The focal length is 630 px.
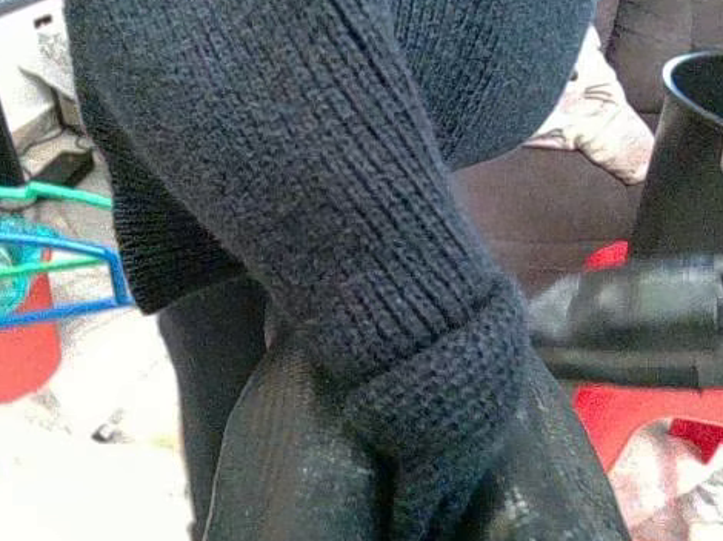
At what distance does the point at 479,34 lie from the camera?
0.252ft

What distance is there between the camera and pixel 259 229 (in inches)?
2.40

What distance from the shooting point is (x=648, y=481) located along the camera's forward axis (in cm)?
104.6

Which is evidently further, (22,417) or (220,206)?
(22,417)

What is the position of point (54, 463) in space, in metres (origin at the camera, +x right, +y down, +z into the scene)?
(-0.497, 0.312, 1.006)

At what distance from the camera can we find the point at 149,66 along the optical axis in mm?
63

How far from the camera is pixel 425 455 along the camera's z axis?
0.058 m

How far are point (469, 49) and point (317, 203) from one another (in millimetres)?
33

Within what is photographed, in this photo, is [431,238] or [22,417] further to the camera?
[22,417]

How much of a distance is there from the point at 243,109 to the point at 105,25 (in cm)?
2.1

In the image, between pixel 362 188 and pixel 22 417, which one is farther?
pixel 22 417

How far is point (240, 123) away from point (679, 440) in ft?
4.017

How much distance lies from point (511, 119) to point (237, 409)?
2.12 inches

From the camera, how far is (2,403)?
1079mm

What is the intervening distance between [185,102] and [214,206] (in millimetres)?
11

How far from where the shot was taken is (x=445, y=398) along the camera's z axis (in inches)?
2.23

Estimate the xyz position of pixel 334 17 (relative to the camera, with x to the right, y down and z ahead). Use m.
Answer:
(-0.003, -0.024, 0.057)

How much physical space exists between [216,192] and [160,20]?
0.061ft

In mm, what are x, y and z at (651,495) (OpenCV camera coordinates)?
(457, 356, 1026)

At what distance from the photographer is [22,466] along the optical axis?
0.997 meters

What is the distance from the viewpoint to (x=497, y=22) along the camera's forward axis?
0.254 feet
